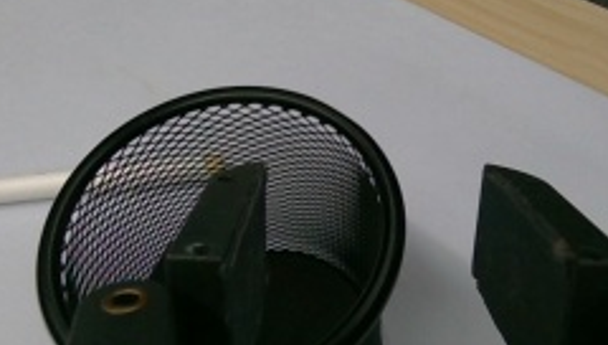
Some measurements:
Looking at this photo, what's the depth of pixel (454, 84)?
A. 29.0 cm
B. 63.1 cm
A
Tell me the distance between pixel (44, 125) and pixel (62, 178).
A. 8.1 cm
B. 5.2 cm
B
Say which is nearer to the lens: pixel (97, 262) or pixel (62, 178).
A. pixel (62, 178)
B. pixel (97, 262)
B
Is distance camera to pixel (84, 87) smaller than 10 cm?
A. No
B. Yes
A
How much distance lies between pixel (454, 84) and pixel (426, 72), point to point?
1.7 cm
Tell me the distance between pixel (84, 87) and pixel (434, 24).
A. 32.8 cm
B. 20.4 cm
B
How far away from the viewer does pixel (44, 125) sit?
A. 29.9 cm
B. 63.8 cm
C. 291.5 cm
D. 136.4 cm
A
